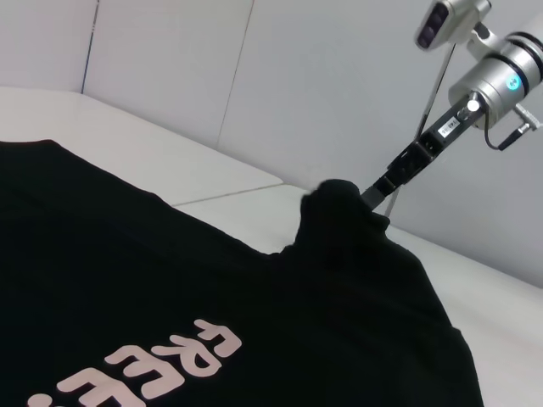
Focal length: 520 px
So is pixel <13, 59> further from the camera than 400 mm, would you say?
Yes.
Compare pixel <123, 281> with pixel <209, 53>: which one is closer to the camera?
pixel <123, 281>
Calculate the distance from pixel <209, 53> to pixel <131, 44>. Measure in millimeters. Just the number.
194
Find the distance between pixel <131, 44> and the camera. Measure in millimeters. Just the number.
1094
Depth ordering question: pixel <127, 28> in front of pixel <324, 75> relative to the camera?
No.
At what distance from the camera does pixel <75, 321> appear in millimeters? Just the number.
389
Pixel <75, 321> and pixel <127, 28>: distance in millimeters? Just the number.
853
